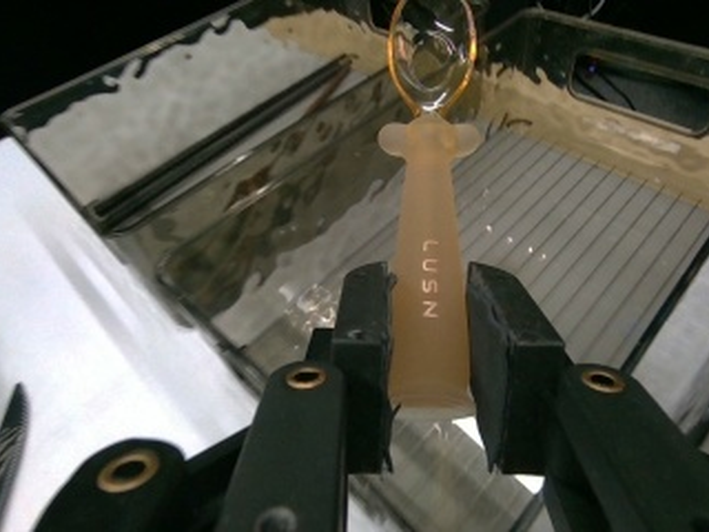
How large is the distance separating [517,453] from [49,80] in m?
0.540

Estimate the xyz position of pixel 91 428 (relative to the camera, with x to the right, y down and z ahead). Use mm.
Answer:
(-125, 78, 236)

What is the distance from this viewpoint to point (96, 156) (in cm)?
33.2

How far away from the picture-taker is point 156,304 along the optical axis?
280 millimetres

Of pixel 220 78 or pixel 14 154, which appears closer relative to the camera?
pixel 220 78

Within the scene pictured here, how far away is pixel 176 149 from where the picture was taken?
0.367m

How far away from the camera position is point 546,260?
0.833 ft

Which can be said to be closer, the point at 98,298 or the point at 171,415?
the point at 171,415

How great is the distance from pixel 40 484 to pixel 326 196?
0.185m

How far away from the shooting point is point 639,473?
0.158 ft

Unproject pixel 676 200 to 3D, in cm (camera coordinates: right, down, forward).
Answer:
(18.6, -3.8, 26.7)

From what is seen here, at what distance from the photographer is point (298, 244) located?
0.245 metres

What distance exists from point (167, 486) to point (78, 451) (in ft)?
0.711

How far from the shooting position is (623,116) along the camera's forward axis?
0.277 metres

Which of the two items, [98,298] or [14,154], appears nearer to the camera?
[98,298]

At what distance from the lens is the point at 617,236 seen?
0.842ft

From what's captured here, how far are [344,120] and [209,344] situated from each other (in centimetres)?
13.7
